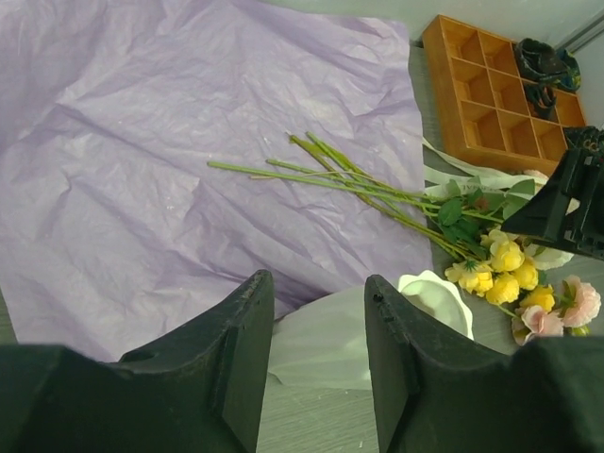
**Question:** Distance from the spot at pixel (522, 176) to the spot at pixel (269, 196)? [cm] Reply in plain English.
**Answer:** The straight-line distance between the spot at pixel (269, 196) and the spot at pixel (522, 176) is 41.3 cm.

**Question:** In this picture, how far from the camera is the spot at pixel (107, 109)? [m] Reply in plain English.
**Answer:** The camera sees the spot at pixel (107, 109) at a depth of 0.459 m.

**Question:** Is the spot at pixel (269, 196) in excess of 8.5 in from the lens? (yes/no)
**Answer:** Yes

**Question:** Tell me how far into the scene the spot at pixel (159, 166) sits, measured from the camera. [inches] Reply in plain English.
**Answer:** From where the picture was taken, the spot at pixel (159, 166) is about 16.8 in away.

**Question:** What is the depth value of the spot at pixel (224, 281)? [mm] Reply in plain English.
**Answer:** The distance between the lens and the spot at pixel (224, 281) is 427 mm.

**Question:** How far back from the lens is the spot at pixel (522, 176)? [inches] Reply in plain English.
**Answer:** The spot at pixel (522, 176) appears at a camera distance of 24.8 in.

